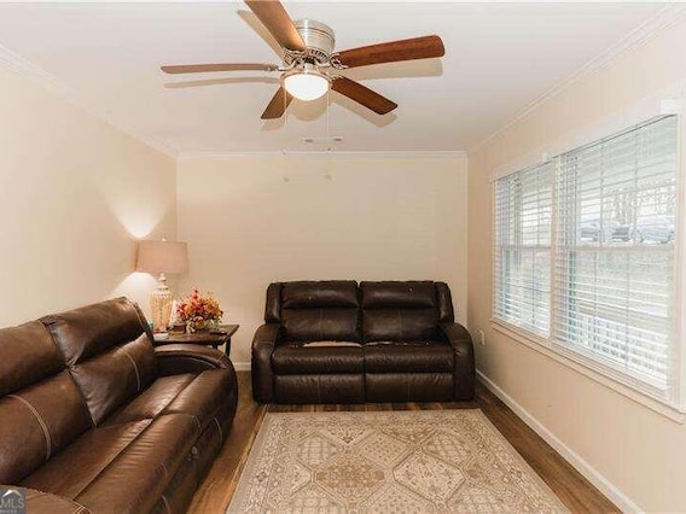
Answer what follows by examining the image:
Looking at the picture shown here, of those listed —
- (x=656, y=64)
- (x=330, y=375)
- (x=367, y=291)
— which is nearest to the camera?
(x=656, y=64)

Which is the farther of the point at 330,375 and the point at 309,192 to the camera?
the point at 309,192

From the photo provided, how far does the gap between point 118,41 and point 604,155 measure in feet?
9.12

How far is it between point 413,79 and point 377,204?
7.13ft

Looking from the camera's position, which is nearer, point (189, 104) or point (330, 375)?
point (189, 104)

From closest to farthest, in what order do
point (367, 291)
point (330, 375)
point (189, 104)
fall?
point (189, 104) < point (330, 375) < point (367, 291)

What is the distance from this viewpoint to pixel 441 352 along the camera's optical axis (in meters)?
3.68

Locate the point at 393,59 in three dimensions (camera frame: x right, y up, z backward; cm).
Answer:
(21, 83, -171)

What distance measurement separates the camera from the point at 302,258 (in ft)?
15.5

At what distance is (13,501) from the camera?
1251 millimetres

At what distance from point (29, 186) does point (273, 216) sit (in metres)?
2.55

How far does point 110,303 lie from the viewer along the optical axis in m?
2.87

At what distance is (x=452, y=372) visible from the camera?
3.67 metres

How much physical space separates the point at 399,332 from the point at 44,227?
3089 mm

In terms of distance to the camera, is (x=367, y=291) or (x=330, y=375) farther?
(x=367, y=291)

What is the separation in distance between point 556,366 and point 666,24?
6.79 feet

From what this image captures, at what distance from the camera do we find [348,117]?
11.1 ft

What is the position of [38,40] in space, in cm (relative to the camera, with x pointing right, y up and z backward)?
(-159, 113, -209)

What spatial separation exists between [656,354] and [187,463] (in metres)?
2.44

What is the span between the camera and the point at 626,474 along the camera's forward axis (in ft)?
7.17

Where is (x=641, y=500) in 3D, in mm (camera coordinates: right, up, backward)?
(1516, -1235, -2079)

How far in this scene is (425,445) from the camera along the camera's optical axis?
2.89 m

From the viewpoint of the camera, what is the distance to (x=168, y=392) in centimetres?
263
